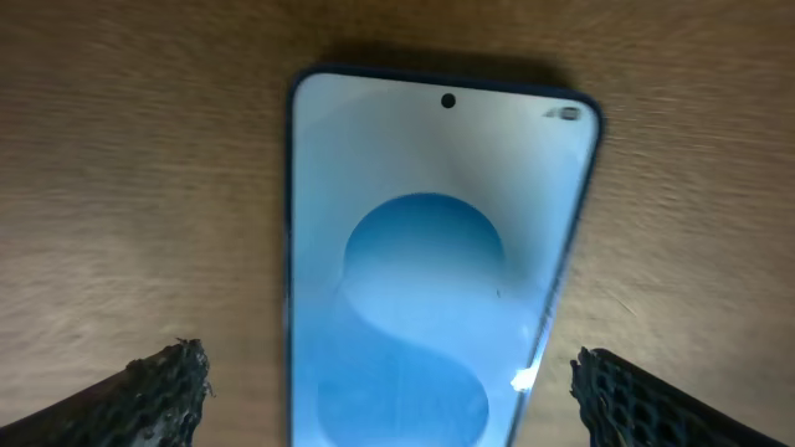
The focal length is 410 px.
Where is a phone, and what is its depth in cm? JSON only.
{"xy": [440, 167], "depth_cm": 10.1}
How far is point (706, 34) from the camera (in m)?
0.10
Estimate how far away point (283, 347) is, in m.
0.13
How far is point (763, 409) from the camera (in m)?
0.14
